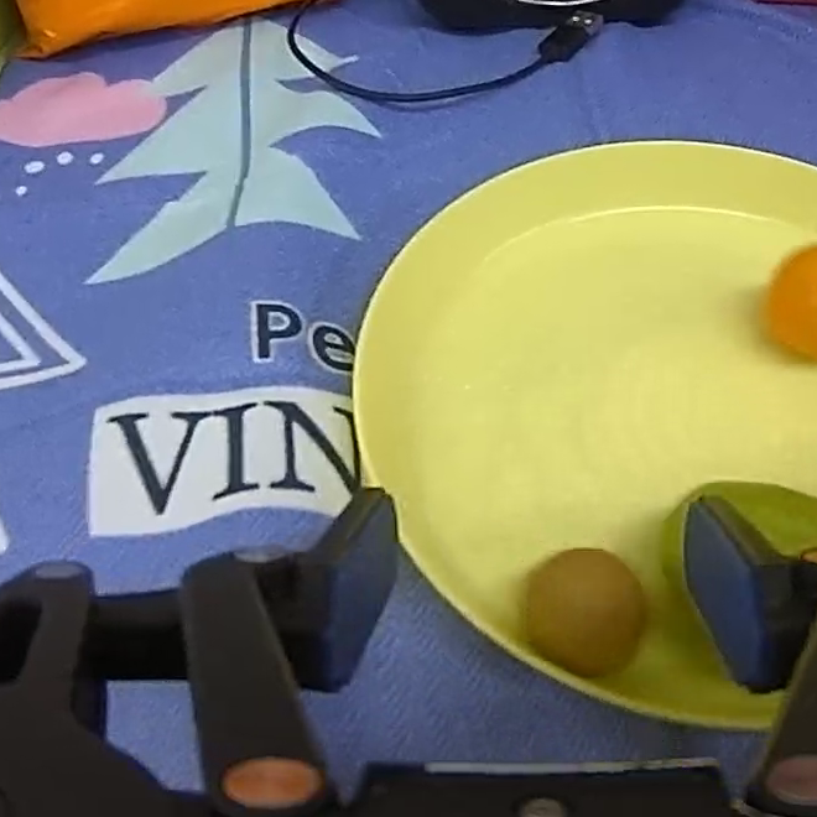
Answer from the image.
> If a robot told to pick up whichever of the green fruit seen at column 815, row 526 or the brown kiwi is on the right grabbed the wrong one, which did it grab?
The brown kiwi.
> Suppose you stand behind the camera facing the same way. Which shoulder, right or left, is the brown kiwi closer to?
Right.
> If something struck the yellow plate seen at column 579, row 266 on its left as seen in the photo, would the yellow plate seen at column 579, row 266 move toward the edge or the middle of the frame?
The edge.
